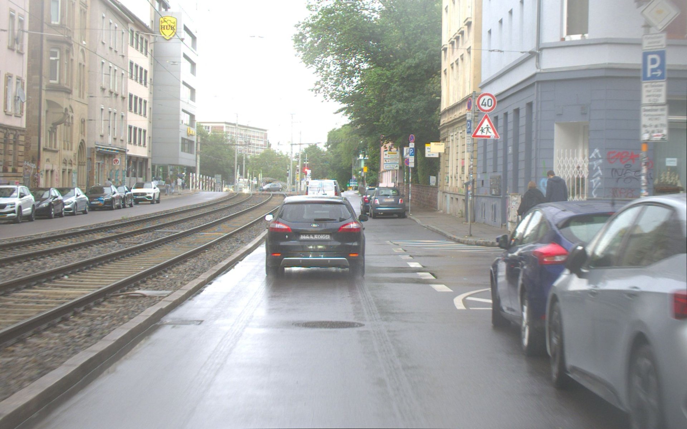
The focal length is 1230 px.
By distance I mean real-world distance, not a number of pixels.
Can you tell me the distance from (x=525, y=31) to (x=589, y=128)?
6096 mm

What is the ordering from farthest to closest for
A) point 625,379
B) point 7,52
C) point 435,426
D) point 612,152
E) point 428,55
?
point 428,55 > point 7,52 > point 612,152 > point 435,426 > point 625,379

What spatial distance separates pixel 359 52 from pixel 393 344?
64.5m

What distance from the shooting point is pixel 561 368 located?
9.62 metres

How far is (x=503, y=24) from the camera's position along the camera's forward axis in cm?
4534

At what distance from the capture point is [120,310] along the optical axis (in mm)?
15792

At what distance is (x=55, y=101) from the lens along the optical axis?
235 feet

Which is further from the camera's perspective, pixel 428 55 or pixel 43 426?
pixel 428 55

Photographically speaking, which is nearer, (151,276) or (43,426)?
(43,426)

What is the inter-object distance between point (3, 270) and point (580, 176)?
17748mm

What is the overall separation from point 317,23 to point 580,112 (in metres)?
46.8

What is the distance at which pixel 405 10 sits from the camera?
241 ft

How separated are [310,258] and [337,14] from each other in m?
57.2

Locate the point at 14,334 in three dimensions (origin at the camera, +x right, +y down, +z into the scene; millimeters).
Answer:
(-3506, 1321, 13144)

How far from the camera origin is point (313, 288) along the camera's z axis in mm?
20921

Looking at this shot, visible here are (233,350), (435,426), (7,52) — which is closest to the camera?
(435,426)

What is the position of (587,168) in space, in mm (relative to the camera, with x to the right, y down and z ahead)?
(6926, -1158, 34437)

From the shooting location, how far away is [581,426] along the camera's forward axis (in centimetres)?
845

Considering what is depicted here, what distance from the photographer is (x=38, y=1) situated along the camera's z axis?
6704 centimetres

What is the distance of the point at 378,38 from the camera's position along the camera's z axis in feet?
248

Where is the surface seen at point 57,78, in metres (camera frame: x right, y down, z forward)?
(-16.63, -7.70, 71.95)

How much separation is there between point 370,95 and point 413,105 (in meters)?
10.3

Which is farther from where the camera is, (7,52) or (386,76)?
(386,76)
